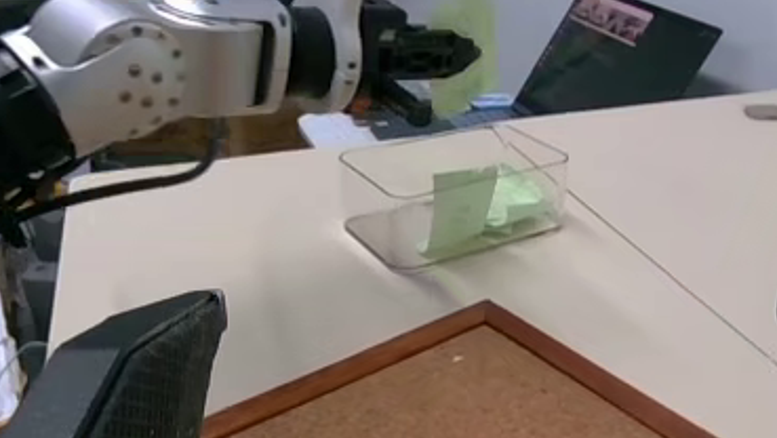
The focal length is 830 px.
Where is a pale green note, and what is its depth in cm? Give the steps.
Pixel: (462, 192)
Opposite edges: (453, 253), (466, 172)
Size in the image = √((466 − 453)² + (253 − 172)²) = 82 px
Real size ≈ 5.9 cm
Distance = focal length × real size ÷ size in the image = 830 × 5.9 ÷ 82 = 59.7 cm
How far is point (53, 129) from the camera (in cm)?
35.0
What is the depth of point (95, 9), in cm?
35.8
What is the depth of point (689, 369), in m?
0.458
